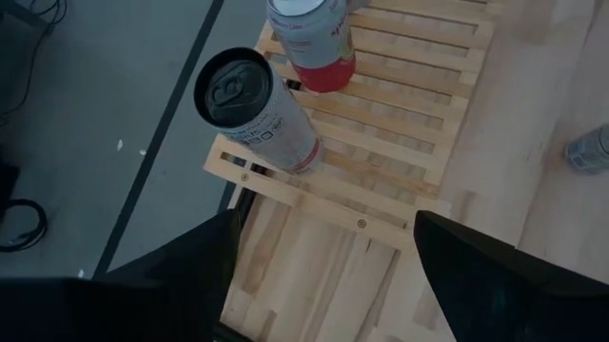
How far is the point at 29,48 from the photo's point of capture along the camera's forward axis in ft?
6.746

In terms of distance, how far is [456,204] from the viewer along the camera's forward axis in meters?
0.442

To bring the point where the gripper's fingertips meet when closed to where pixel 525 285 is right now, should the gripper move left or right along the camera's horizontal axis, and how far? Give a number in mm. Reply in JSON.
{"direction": "right", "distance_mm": 34}

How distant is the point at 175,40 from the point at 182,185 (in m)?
0.862

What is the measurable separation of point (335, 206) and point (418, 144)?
10.4cm

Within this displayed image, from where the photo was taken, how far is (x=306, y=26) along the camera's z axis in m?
0.237

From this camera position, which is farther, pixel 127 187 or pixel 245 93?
pixel 127 187

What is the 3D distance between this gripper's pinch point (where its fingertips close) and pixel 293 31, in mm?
188

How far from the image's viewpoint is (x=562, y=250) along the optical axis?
0.399 meters

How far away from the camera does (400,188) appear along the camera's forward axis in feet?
0.997

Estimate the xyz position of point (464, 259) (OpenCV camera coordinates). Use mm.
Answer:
(42, 23, 80)

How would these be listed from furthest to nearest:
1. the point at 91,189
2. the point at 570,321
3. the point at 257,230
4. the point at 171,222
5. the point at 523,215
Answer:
the point at 91,189, the point at 171,222, the point at 257,230, the point at 523,215, the point at 570,321

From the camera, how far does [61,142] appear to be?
5.964 feet

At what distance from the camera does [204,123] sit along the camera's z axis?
1578mm

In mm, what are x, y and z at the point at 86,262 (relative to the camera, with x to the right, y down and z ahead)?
(-1161, 467, 1606)

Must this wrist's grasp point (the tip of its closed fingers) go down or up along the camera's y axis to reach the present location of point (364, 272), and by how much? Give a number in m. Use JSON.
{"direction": "down", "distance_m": 0.127}

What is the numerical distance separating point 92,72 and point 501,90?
2194 mm

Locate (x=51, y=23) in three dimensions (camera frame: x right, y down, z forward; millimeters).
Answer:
(-1715, -1018, 2054)

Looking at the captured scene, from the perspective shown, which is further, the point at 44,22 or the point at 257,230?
the point at 44,22

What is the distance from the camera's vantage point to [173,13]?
1.802m

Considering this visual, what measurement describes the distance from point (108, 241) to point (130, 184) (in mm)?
315

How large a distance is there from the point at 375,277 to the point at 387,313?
0.052 meters

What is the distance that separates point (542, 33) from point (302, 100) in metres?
0.395

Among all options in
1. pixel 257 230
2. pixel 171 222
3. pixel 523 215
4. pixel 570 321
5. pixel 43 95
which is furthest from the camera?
pixel 43 95

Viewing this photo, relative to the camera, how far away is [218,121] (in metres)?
0.191

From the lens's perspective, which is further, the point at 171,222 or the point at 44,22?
the point at 44,22

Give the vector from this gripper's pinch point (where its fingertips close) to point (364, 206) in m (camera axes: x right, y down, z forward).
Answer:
(0.049, 0.014, 0.201)
